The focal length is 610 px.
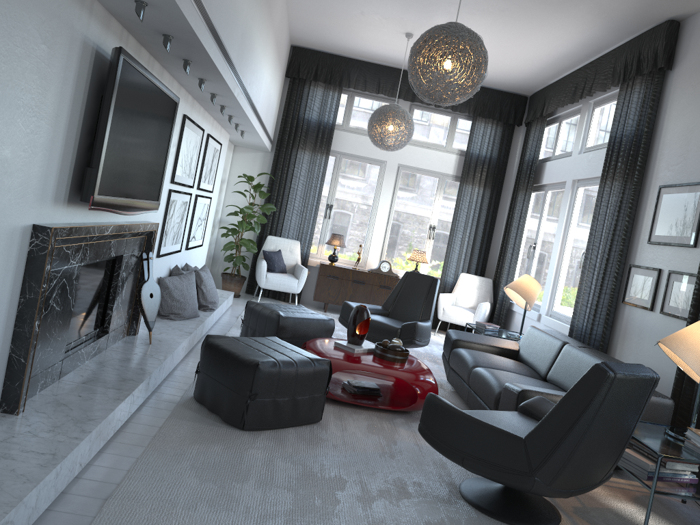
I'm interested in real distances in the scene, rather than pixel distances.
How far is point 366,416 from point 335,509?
129 cm

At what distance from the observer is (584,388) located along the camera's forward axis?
2392 mm

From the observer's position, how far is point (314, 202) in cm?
796

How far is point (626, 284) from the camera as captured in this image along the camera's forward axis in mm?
4956

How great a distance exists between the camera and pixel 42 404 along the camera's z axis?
2.58m

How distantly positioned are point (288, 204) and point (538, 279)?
3.25 metres

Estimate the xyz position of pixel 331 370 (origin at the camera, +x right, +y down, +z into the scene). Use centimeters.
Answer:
(-11, 77, 350)

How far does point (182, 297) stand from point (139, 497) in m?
2.67

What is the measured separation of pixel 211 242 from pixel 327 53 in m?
2.85

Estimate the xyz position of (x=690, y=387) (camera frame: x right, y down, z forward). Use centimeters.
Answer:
(215, 94, 382)

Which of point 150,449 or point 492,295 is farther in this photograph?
point 492,295

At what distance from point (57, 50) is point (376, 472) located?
231 cm

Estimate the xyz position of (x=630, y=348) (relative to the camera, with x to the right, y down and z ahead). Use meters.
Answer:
(2.20, 0.87, 4.75)

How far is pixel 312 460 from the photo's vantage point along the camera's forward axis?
2.94 m

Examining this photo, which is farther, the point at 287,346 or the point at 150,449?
the point at 287,346

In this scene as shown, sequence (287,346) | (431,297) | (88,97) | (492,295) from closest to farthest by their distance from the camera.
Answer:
(88,97) < (287,346) < (431,297) < (492,295)

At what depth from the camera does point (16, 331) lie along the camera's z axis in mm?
2407

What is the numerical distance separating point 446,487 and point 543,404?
2.30 feet

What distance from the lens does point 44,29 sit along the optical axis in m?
2.19

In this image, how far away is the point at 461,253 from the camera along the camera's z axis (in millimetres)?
8066

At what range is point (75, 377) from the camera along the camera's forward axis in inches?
118

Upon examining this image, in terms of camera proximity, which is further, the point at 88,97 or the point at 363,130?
the point at 363,130

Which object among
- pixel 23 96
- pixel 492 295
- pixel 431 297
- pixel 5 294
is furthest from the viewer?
pixel 492 295
